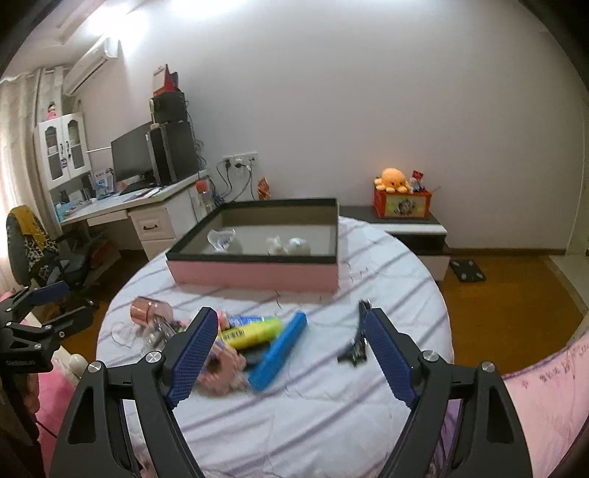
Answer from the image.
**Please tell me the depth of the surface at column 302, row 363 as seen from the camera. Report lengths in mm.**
219 mm

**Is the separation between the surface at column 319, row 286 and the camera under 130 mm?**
no

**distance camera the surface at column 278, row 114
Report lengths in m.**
1.194 m

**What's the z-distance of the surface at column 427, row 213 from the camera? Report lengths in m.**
1.152 m

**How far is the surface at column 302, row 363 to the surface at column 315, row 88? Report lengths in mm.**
1382 mm

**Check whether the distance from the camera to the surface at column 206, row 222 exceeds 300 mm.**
yes

